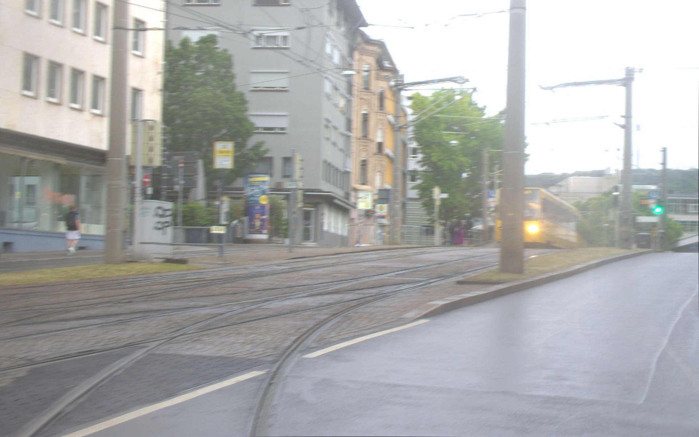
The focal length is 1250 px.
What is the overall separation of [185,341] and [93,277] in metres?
12.2

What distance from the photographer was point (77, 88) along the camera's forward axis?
44.7 m

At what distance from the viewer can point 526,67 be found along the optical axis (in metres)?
26.8

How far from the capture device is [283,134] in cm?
7845

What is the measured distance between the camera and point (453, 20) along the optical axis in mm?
27360

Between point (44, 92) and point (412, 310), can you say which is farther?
point (44, 92)

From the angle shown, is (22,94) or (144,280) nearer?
(144,280)

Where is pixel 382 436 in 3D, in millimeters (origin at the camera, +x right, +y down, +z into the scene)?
(236, 1468, 8282)

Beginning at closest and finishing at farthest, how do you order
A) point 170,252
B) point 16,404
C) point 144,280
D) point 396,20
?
point 16,404
point 144,280
point 396,20
point 170,252

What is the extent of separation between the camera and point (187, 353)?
12411 millimetres

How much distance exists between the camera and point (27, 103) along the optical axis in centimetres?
4164

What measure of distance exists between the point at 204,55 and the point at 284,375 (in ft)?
209

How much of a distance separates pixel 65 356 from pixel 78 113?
112ft

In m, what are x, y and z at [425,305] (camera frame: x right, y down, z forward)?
(1.17, 1.37, 18.77)

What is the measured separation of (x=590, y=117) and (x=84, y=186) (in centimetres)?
2179

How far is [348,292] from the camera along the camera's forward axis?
21.9 meters

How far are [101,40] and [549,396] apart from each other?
38.3m

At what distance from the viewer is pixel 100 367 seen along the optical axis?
443 inches

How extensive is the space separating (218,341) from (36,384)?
355 cm

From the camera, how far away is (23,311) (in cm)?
1729

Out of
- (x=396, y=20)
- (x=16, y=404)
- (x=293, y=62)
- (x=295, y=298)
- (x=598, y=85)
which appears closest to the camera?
(x=16, y=404)

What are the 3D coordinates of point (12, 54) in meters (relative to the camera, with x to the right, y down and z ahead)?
(-10.97, -5.22, 40.92)
